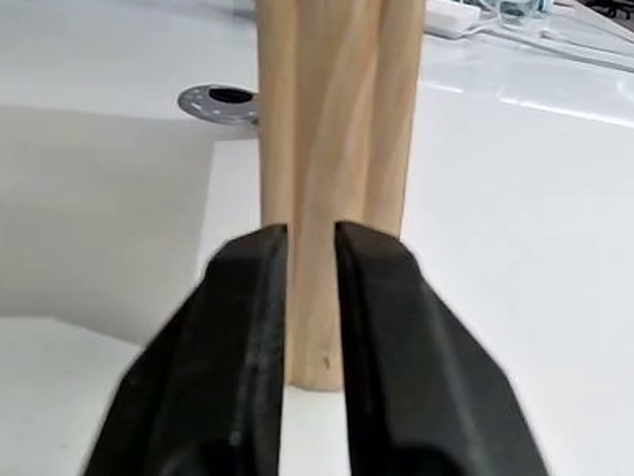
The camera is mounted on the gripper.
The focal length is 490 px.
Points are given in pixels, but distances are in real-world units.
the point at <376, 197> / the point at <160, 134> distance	7.6 inches
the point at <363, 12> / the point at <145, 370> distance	3.5 inches
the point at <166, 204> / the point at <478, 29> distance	27.0 inches
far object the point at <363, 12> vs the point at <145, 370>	the point at <363, 12>
